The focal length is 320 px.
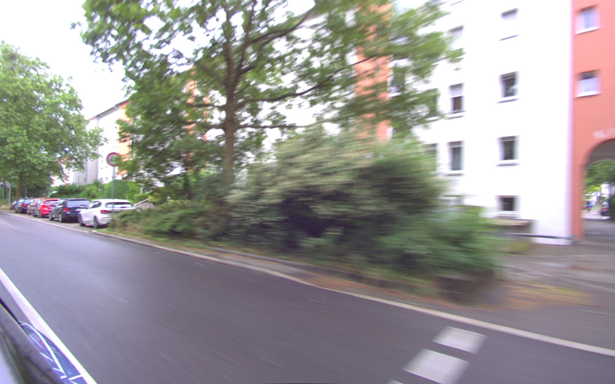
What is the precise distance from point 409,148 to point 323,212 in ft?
6.48

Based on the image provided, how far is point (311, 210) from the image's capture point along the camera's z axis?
20.8 feet

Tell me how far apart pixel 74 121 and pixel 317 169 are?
4137 centimetres

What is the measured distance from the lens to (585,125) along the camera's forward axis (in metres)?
13.2

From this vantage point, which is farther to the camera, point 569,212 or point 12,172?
point 12,172

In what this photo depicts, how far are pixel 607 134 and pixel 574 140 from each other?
1002 mm

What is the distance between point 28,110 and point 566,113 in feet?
157

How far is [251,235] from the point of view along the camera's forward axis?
24.9 feet

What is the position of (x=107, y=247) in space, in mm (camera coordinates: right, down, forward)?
(-5913, 1659, 9654)

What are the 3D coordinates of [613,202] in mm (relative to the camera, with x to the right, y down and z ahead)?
(26363, 986, 27100)

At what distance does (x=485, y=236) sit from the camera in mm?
5035

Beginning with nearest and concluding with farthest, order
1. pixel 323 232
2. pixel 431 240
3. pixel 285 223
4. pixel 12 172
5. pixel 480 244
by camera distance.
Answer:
pixel 431 240 → pixel 480 244 → pixel 323 232 → pixel 285 223 → pixel 12 172

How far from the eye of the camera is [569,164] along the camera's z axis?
12.2 meters

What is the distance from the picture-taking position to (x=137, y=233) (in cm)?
1117

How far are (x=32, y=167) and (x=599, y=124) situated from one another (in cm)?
4966

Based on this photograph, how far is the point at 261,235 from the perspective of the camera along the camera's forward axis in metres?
7.50

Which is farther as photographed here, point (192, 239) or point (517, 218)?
point (517, 218)

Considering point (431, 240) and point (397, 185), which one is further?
point (397, 185)

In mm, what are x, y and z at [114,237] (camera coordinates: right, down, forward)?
(-6596, 1586, 11222)

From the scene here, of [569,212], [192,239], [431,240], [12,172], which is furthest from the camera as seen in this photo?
[12,172]

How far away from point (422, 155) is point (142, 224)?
33.0ft

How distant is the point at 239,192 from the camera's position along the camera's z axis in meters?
7.23

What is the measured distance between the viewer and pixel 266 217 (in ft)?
22.9
